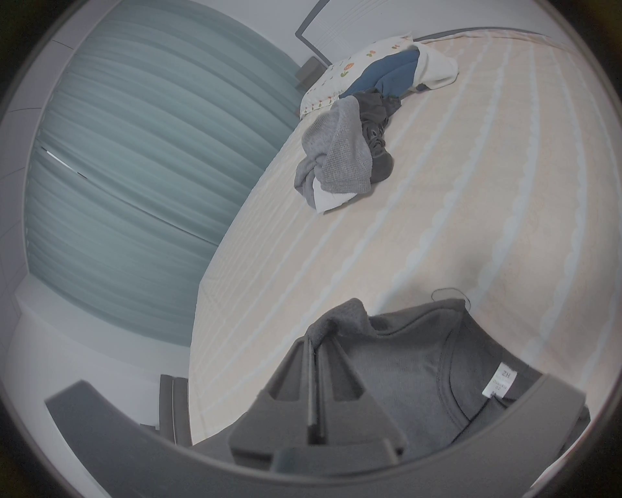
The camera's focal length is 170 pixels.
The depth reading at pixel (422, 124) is 23.2 centimetres.
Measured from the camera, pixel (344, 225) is 28.2 centimetres away.
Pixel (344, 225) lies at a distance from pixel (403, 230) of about 10.4 centimetres.
